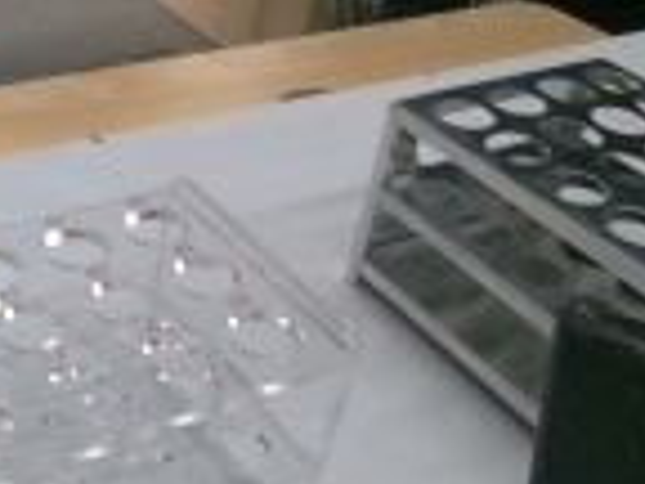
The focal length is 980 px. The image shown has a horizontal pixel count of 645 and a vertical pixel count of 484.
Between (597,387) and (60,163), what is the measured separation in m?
0.341

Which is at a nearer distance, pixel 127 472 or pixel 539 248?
pixel 127 472

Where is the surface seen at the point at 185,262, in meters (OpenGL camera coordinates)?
(-0.035, -0.005, -0.245)

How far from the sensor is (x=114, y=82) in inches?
20.75

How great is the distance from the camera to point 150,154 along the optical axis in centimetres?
42.8

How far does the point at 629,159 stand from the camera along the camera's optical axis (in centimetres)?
32.8

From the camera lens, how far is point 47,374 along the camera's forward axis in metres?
0.201

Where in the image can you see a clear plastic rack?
(96, 401)

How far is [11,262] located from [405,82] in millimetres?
335

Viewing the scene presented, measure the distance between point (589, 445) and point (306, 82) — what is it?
1.569ft

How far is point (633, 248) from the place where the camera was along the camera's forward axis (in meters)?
0.285

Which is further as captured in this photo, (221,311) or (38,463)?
(221,311)

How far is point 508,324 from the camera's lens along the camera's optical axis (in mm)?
327

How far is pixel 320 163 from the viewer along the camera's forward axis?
44.7 cm

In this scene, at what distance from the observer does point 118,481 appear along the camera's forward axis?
0.205 m

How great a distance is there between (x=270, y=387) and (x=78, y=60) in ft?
6.462

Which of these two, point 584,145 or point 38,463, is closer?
point 38,463

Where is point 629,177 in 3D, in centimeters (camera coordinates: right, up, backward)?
(8.8, 1.8, -31.9)
